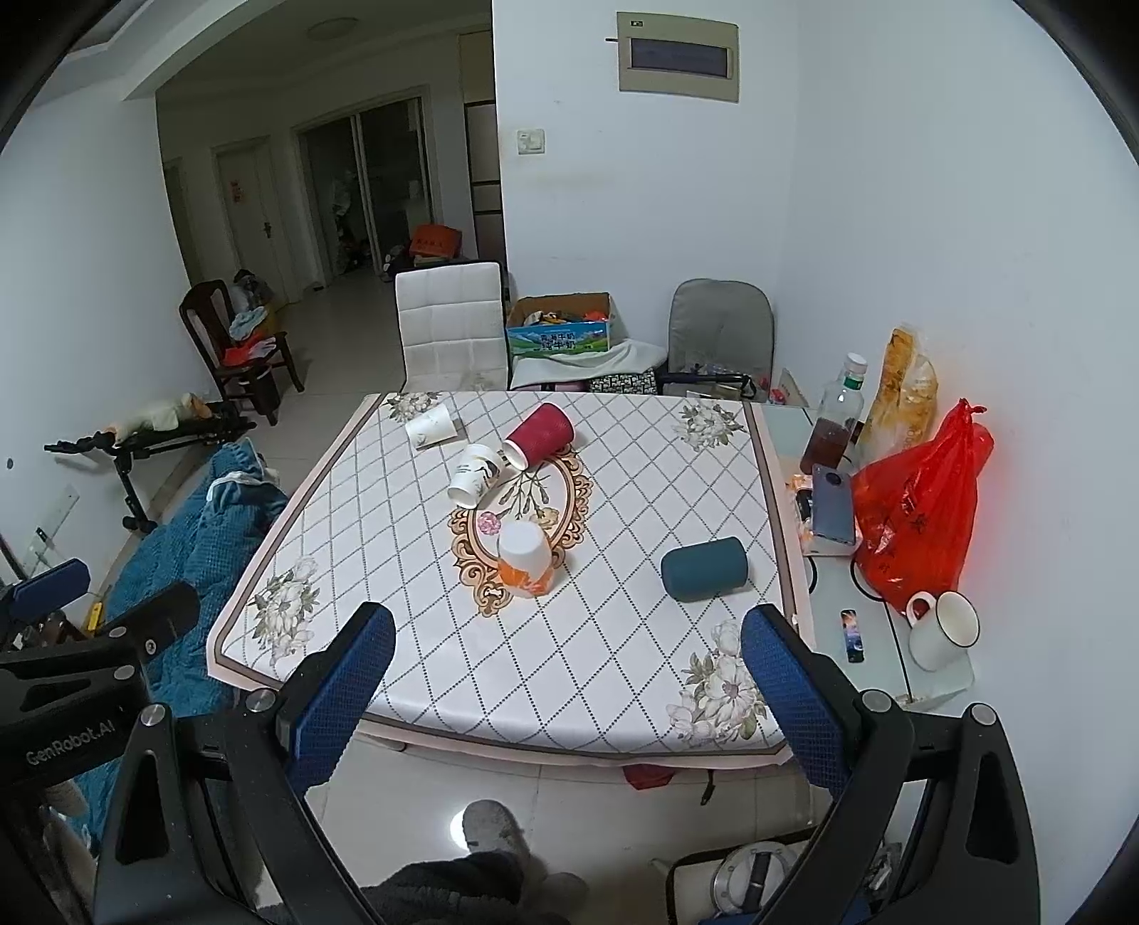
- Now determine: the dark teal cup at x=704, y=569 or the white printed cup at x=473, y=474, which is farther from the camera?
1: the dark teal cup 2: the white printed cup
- 2: the white printed cup
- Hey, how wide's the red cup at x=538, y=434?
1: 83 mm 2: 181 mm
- 1: 83 mm
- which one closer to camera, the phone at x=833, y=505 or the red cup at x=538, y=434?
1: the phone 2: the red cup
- 1: the phone
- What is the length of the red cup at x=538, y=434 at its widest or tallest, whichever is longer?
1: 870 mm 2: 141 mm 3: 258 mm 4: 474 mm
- 2: 141 mm
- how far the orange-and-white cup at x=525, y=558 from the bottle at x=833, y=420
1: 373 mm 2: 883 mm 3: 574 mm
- 3: 574 mm
